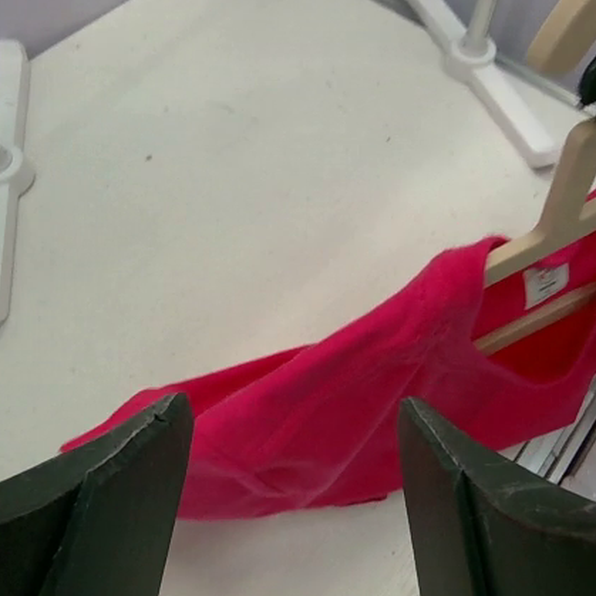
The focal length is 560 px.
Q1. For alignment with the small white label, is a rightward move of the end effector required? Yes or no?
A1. yes

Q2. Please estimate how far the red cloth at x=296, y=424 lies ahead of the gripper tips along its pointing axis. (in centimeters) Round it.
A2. roughly 5 cm

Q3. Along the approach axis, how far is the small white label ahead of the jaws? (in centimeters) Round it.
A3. roughly 12 cm

